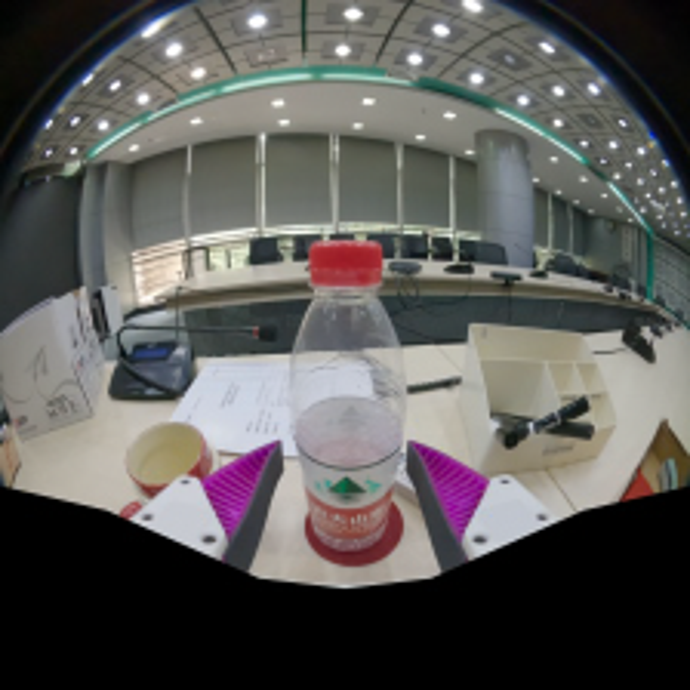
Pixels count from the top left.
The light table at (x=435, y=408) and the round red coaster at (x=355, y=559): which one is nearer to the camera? The round red coaster.
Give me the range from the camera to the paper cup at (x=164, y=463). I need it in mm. 152mm.
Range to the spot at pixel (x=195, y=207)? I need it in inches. 150.1in.
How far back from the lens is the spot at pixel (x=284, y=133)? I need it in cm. 368.7cm.
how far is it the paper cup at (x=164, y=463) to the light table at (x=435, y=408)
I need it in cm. 34.3cm.
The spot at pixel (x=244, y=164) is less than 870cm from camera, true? Yes.
